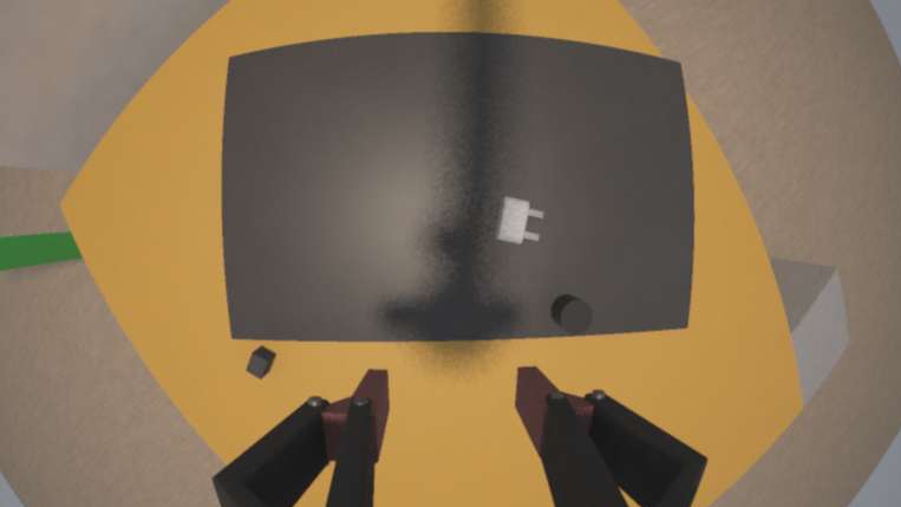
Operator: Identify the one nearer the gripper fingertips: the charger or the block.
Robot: charger
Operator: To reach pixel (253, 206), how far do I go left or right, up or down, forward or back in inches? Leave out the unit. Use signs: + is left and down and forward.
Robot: [+7.5, -3.6, +8.7]
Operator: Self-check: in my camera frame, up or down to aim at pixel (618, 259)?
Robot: up
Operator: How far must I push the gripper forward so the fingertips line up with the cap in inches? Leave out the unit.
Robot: 7.4
